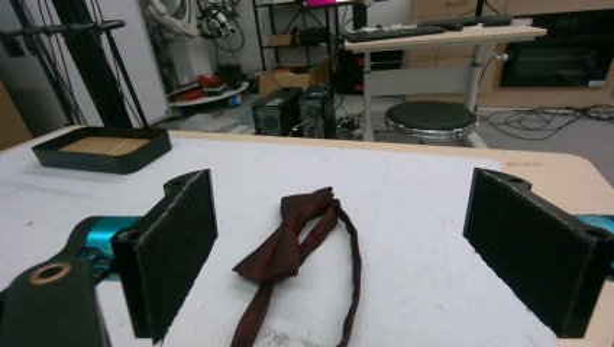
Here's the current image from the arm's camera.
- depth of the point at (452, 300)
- Around 21.6cm
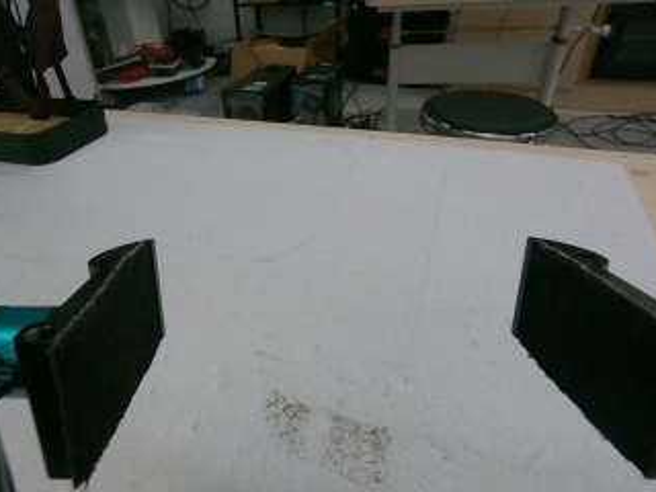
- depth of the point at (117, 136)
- Around 43.9cm
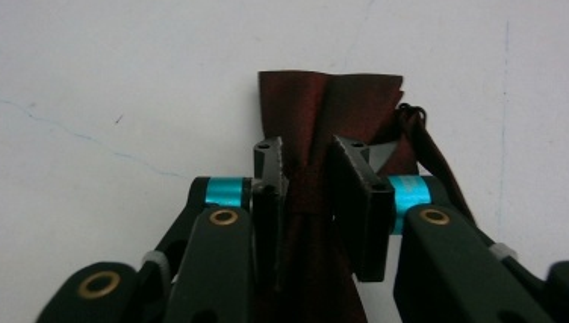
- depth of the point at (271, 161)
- Around 8.7cm
